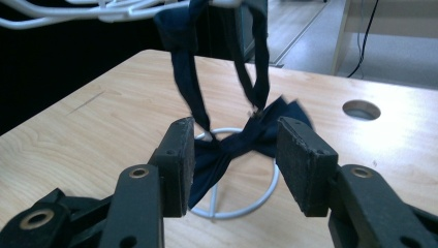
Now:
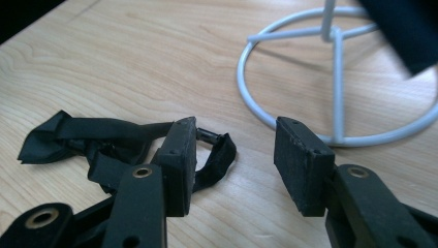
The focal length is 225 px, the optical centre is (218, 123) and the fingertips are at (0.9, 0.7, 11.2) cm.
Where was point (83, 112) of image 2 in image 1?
[71, 188]
